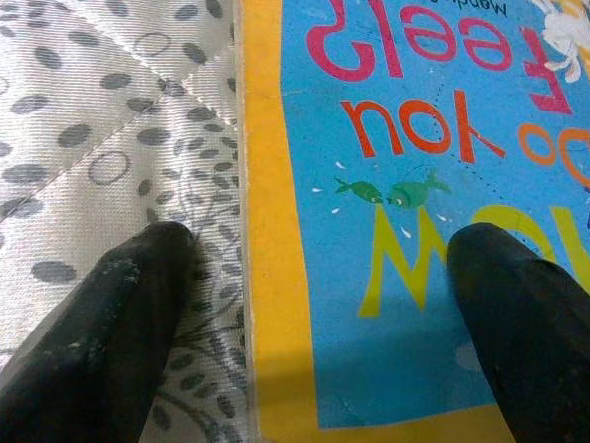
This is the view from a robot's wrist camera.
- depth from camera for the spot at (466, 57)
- Depth: 14.8 centimeters.
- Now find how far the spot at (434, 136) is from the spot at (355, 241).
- The distance is about 4.9 centimeters.
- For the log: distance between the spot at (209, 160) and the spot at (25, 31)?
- That's roughly 6.6 centimeters.
